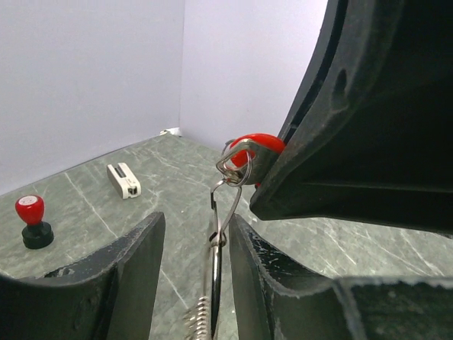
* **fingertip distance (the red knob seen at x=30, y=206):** 35.7cm.
